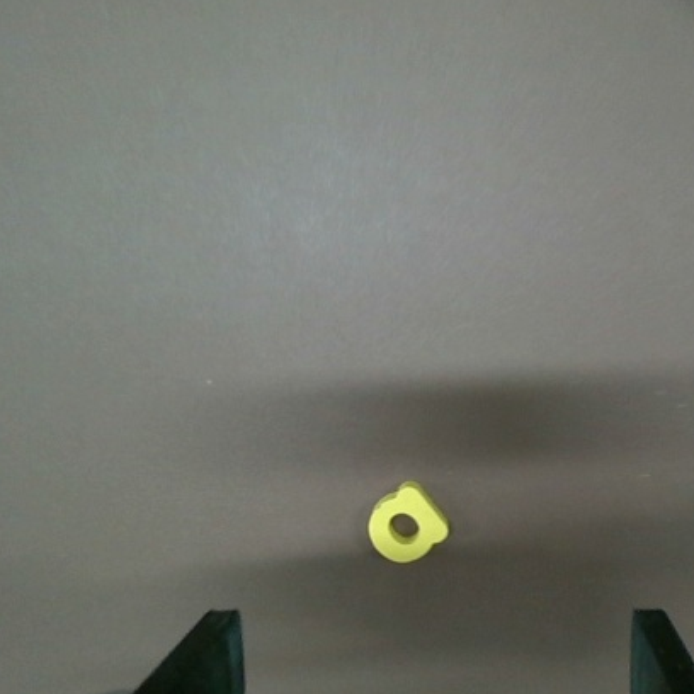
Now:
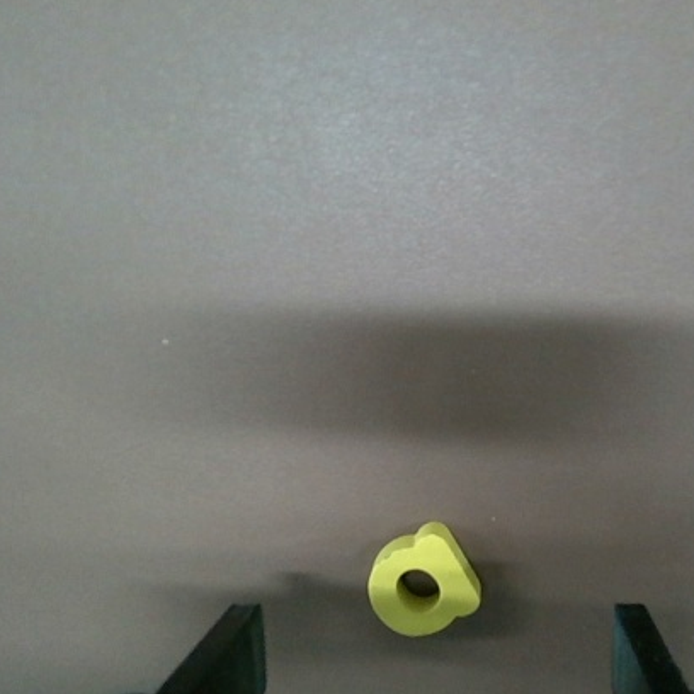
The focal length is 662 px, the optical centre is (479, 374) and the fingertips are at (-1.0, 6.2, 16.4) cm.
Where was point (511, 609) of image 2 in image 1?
[473, 534]
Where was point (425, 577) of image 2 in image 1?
[408, 518]
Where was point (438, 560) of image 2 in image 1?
[415, 505]
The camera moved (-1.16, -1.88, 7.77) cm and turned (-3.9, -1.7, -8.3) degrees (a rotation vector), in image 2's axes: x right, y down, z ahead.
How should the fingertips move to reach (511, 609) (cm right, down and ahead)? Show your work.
In image 1: (473, 534)
Lens distortion: small
With the camera's turn undone = (473, 534) rotated by (3.9, 1.7, 8.3) degrees = (473, 486)
Disparity in y = 486 - 609 = -123 px
Pixels from centre = 486 - 374 = 112 px
Depth = (focal length · move down - pixels from centre · move ahead) / disparity = (662 · (-1.88) - 112 · 7.77) / (-123) = (-1244.56 - 870.24) / (-123) = -2114.8 / (-123) = 17.2 cm
Right of the camera = (x - centre x) · depth / focal length = (511 - 479) · 17.2 / 662 = 0.8 cm
Down from the camera = (y - centre y) · depth / focal length = (609 - 374) · 17.2 / 662 = 6.1 cm
Offset = (right, down, depth) - fingertips = (0.8, 6.1, 17.2) - (-1.0, 6.2, 16.4) = (1.8, -0.1, 0.8) cm
Is that point where the fingertips would close? maybe
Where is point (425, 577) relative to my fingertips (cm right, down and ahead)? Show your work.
In image 1: (408, 518)
Lens distortion: small
With the camera's turn undone = (408, 518) rotated by (3.9, 1.7, 8.3) degrees = (412, 461)
Disparity in y = 461 - 577 = -116 px
Pixels from centre = 461 - 374 = 87 px
Depth = (focal length · move down - pixels from centre · move ahead) / disparity = (662 · (-1.88) - 87 · 7.77) / (-116) = (-1244.56 - 675.99) / (-116) = -1920.55 / (-116) = 16.6 cm
Right of the camera = (x - centre x) · depth / focal length = (425 - 479) · 16.6 / 662 = -1.4 cm
Down from the camera = (y - centre y) · depth / focal length = (577 - 374) · 16.6 / 662 = 5.1 cm
Offset = (right, down, depth) - fingertips = (-1.4, 5.1, 16.6) - (-1.0, 6.2, 16.4) = (-0.4, -1.1, 0.2) cm
Is that point where the fingertips would close? maybe
